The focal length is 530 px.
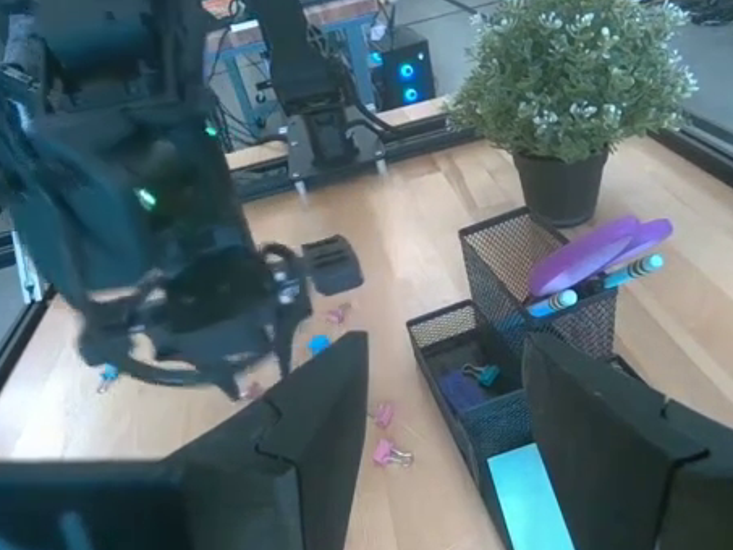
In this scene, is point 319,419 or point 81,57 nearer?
point 319,419

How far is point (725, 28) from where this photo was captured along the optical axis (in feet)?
9.94

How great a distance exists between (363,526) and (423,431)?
0.237 feet

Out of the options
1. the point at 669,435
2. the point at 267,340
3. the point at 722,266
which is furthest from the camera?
the point at 722,266

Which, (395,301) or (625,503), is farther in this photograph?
(395,301)

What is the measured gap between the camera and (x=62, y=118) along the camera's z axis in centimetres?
23.8

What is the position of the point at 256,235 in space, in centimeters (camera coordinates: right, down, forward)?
(-12.6, -4.6, 61.6)

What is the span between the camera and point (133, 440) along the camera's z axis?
0.41m

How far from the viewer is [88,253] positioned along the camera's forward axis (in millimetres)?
262

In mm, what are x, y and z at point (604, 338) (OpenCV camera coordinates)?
(137, 37, 294)

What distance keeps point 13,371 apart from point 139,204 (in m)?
0.37

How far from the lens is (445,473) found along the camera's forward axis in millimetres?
319

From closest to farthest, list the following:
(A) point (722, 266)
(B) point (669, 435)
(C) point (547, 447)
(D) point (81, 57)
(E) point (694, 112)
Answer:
(B) point (669, 435)
(C) point (547, 447)
(D) point (81, 57)
(A) point (722, 266)
(E) point (694, 112)

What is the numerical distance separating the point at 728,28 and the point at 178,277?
12.670 feet

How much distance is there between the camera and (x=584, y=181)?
0.44m

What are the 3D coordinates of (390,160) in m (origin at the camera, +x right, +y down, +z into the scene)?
(0.033, -0.149, 0.685)

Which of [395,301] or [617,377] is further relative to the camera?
[395,301]

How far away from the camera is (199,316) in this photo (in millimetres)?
290

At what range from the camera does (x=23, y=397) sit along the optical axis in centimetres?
48.2

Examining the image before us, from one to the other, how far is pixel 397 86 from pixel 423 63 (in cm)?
18.3

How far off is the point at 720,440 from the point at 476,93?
0.41 m

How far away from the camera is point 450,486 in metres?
0.31

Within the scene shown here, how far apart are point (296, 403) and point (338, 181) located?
622 millimetres
